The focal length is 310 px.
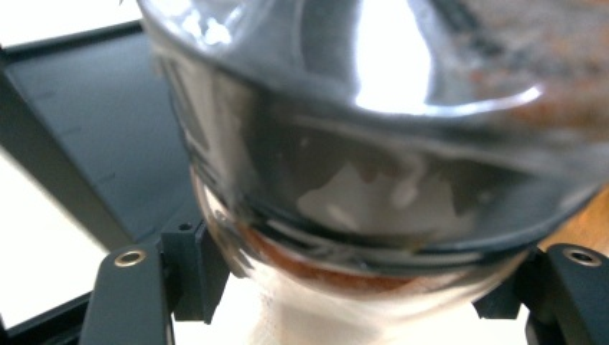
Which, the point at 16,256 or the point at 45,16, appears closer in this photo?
the point at 16,256

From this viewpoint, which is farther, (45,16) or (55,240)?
(45,16)

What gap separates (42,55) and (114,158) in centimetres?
12.4

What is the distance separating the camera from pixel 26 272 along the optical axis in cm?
16.5

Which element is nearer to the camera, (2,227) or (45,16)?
(2,227)

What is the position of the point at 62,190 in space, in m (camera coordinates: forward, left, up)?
(0.191, 0.150, -0.011)

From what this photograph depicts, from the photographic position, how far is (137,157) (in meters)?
0.211

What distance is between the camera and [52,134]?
20.7cm

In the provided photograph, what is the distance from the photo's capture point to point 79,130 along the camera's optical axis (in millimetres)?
213

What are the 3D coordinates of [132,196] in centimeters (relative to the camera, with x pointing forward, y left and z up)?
(19.4, 10.8, -1.5)

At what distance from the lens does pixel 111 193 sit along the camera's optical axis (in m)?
0.193

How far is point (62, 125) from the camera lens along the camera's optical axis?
0.212 m

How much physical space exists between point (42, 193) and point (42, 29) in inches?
5.89

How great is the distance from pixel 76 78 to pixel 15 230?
12.4 cm

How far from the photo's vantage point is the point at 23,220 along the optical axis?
178 mm

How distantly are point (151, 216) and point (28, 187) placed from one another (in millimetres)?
78

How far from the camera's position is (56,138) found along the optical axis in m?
0.206
